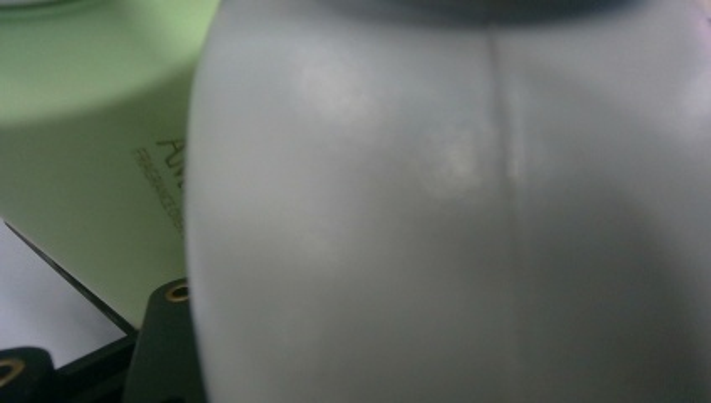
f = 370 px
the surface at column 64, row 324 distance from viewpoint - 223 millimetres.
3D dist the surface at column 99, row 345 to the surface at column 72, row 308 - 35 millimetres.
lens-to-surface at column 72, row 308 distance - 229 millimetres.
